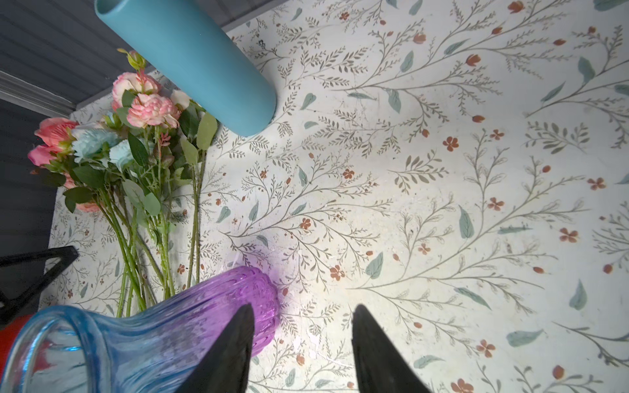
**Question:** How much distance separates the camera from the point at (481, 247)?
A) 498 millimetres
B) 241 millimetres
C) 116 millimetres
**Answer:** B)

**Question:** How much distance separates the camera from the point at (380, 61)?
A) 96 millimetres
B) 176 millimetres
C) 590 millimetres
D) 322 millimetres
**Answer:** D)

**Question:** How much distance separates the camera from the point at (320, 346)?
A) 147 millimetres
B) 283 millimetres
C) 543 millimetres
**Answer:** B)

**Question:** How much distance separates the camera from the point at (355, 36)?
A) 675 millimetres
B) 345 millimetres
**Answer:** B)

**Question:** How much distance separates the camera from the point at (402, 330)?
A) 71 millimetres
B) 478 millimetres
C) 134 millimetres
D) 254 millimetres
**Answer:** D)

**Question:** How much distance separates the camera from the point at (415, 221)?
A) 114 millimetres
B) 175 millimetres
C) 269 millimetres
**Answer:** C)

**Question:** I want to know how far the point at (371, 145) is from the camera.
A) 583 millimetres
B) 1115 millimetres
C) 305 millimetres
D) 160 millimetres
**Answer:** C)

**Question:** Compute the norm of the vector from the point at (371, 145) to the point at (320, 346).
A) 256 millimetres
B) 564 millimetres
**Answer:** A)

